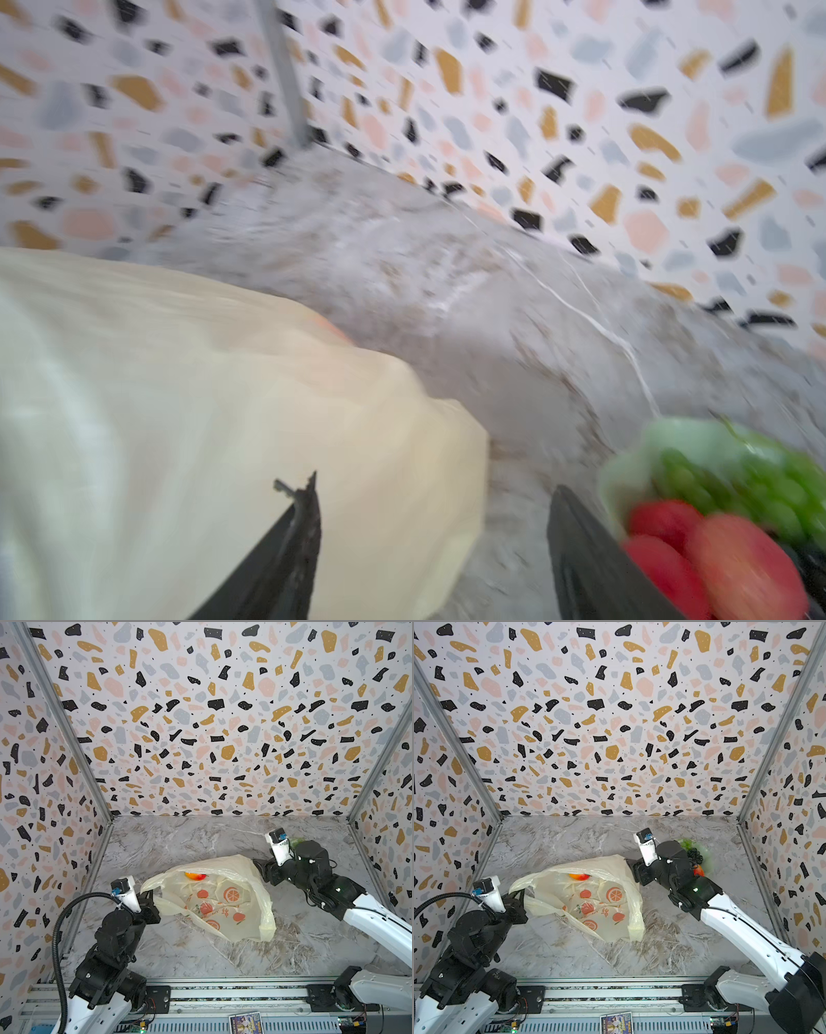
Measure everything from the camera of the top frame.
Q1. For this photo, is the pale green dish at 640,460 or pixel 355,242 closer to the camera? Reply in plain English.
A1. The pale green dish at 640,460, I think.

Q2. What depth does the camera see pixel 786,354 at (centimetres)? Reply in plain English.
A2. It's roughly 40.5 cm from the lens.

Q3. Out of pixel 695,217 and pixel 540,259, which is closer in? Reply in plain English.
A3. Pixel 695,217 is nearer.

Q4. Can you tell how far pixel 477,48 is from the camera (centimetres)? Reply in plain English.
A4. I'd estimate 46.2 cm.

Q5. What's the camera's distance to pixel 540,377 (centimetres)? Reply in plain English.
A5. 40.6 cm.

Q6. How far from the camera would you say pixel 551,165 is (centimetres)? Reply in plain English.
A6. I'd estimate 49.3 cm.

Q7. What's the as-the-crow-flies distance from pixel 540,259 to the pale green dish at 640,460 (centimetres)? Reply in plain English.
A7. approx 30.1 cm

